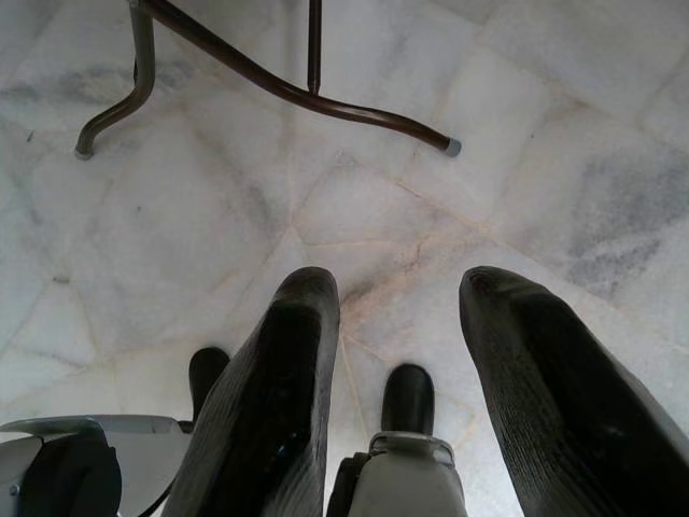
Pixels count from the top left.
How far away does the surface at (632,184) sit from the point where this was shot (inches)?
Depth: 25.2 in.
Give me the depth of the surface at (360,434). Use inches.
The camera is 24.5 in from the surface at (360,434).
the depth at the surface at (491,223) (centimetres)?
65.5 cm.
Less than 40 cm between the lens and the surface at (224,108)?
Nope
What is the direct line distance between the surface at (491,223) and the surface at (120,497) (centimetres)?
It's about 56.2 cm.
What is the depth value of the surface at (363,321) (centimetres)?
65.2 cm or so.
